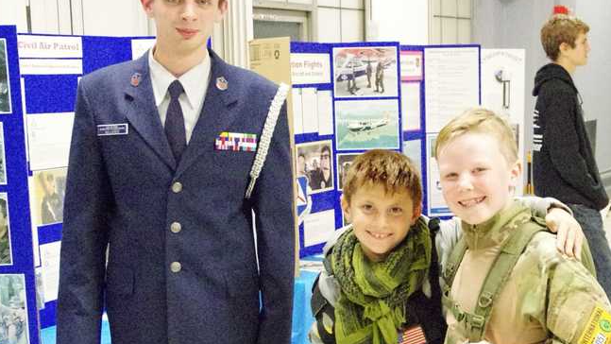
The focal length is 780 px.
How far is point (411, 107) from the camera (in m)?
3.529
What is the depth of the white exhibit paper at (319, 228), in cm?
322.7
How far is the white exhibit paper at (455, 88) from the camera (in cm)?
361.9
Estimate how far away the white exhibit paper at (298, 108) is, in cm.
301.8
